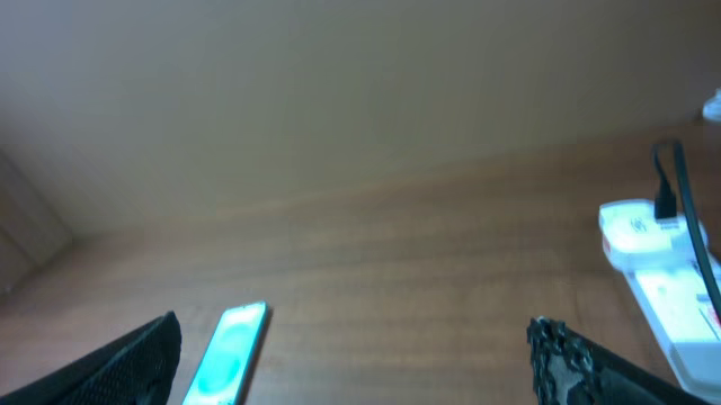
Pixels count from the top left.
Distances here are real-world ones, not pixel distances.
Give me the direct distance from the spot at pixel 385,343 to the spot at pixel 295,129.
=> 42 cm
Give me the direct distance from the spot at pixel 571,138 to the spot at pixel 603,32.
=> 16 cm
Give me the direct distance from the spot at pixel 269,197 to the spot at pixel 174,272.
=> 23 cm
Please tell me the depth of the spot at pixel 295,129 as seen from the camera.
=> 66 cm
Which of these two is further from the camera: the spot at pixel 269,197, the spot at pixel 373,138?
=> the spot at pixel 269,197
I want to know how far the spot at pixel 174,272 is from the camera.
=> 64 cm
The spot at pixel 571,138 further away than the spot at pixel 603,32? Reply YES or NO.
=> YES
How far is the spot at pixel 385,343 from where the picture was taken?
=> 37 cm
